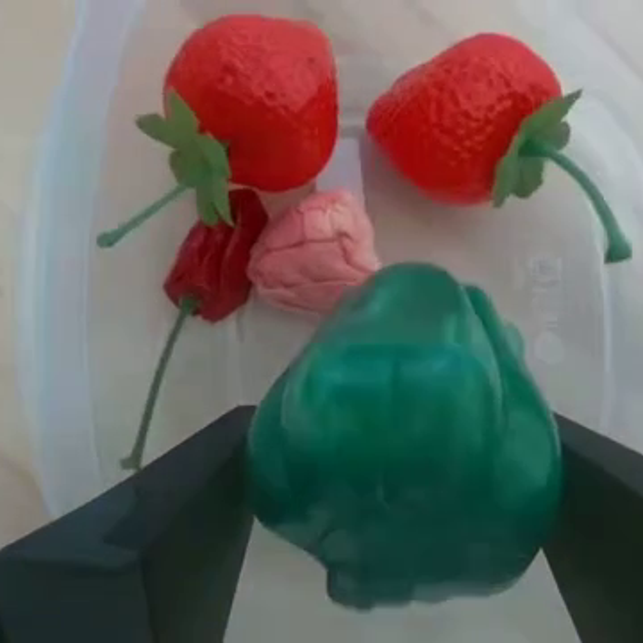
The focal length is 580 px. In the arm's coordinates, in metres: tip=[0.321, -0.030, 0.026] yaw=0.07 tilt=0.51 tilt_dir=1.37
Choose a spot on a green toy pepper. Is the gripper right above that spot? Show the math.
Green toy pepper: pixel (404, 438)
Where the gripper would land: (397, 421)
Error right in the picture ≈ -0.008 m
Error up in the picture ≈ 0.000 m
Picture right, in the arm's axes = (cos(yaw), sin(yaw)) = (cos(0.07), sin(0.07)) = (0.998, 0.070)
Picture up, in the arm's axes = (-sin(yaw), cos(yaw)) = (-0.070, 0.998)
Move = error right · picture right + error up · picture up = -0.008 · (0.998, 0.070) + 0.000 · (-0.070, 0.998) = (-0.008, -0.001) m
New position = tip + move = (0.321, -0.030) + (-0.008, -0.001) = (0.313, -0.031) m
Length of the move = √((-0.008)² + (-0.001)²) = 0.008 m
Lined up (within 0.02 m)? 0.008 < 0.02, so yes
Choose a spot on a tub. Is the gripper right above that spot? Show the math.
Tub: pixel (59, 268)
Where the gripper would land: (397, 421)
Error right in the picture ≈ -0.075 m
Error up in the picture ≈ 0.035 m
Picture right, in the arm's axes = (cos(yaw), sin(yaw)) = (cos(0.07), sin(0.07)) = (0.998, 0.070)
Picture up, in the arm's axes = (-sin(yaw), cos(yaw)) = (-0.070, 0.998)
Move = error right · picture right + error up · picture up = -0.075 · (0.998, 0.070) + 0.035 · (-0.070, 0.998) = (-0.077, 0.030) m
New position = tip + move = (0.321, -0.030) + (-0.077, 0.030) = (0.244, 0.000) m
Length of the move = √((-0.077)² + 0.030²) = 0.083 m
Lined up (within 0.02 m)? 0.083 ≥ 0.02, so no
